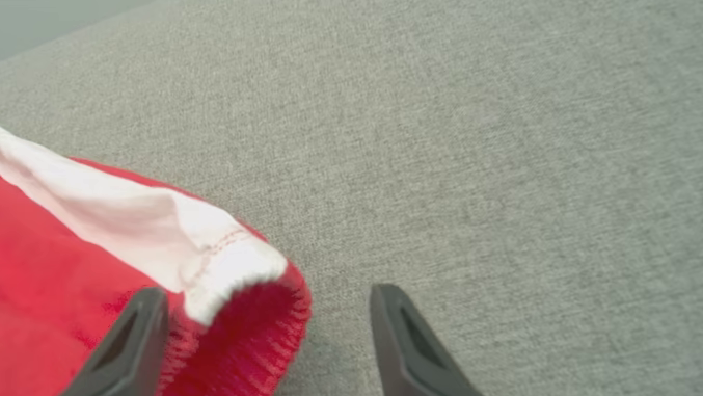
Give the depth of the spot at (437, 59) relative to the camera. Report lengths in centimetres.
around 21.5 cm
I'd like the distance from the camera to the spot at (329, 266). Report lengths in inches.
around 6.3 in
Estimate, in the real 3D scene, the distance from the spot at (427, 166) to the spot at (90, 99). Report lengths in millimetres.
around 183 mm
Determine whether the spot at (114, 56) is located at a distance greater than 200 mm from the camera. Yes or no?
yes
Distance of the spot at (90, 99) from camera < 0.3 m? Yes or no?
yes
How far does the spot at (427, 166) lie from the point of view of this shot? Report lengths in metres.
around 0.179 m
